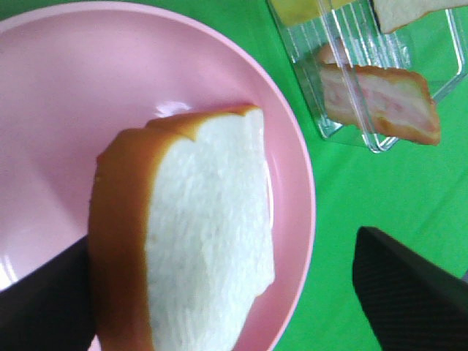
Question: What left-right and up-down translation of the end effector aligns it with the plate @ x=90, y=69, leaving depth alone? Reply in plain English.
Answer: Translate 6.4 cm to the left and 5.2 cm up.

Question: Is the container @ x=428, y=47 still farther away than 50 cm along the line the tool tip is pointing? Return a boolean.
Answer: False

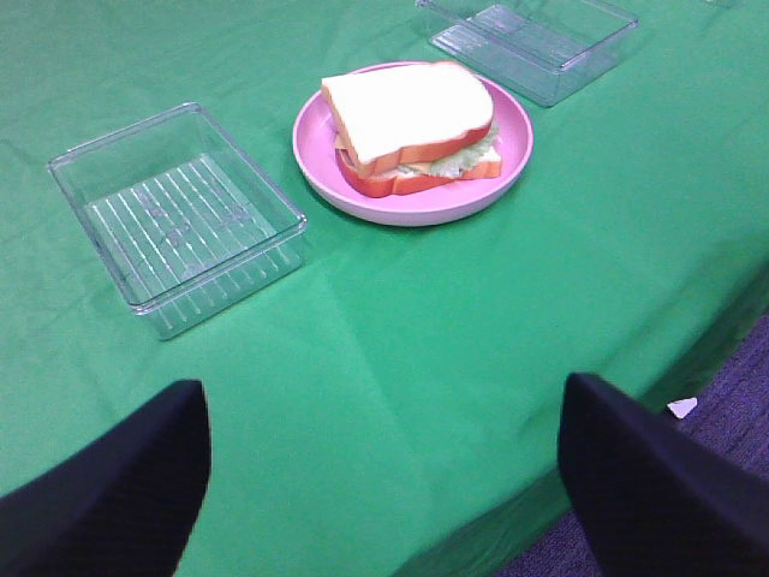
Question: Is the container @ x=190, y=228 still farther away than 20 cm along the line the tool tip is pointing? Return a boolean.
Answer: True

